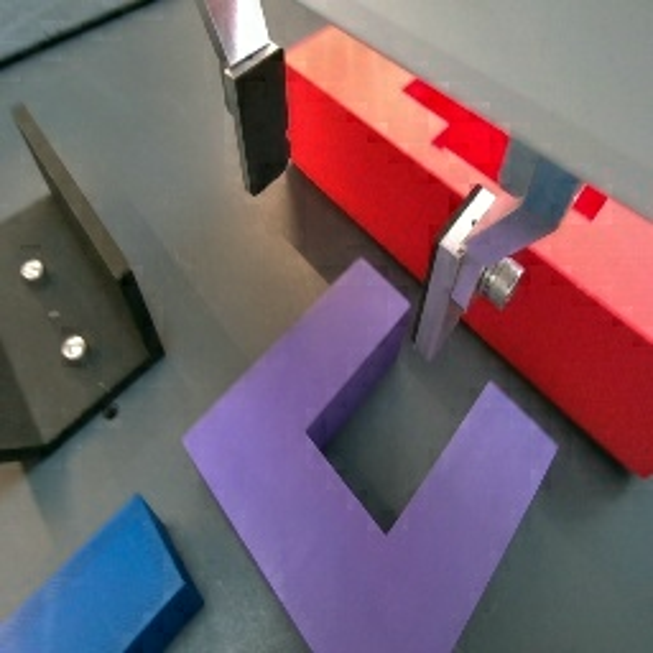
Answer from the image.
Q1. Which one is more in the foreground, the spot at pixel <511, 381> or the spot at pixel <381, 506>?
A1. the spot at pixel <381, 506>

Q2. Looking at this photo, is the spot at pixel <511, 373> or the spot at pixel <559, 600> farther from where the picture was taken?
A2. the spot at pixel <511, 373>

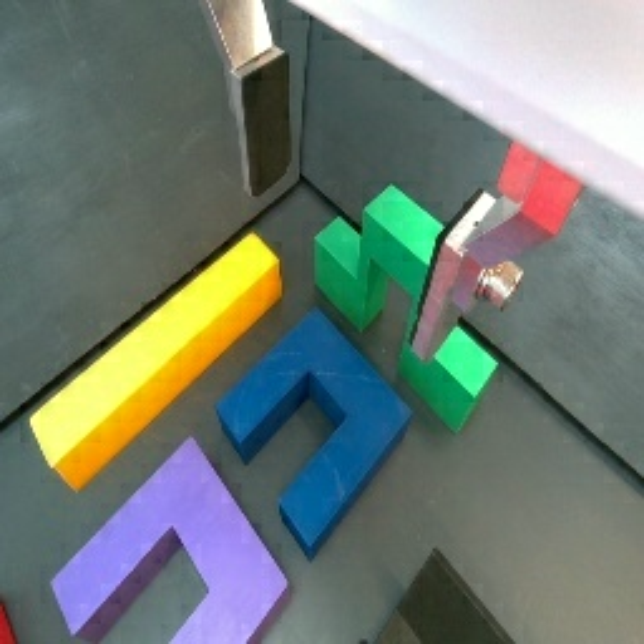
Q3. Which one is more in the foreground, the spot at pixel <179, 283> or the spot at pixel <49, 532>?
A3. the spot at pixel <49, 532>

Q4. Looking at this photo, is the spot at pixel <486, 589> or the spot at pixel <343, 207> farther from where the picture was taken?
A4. the spot at pixel <343, 207>

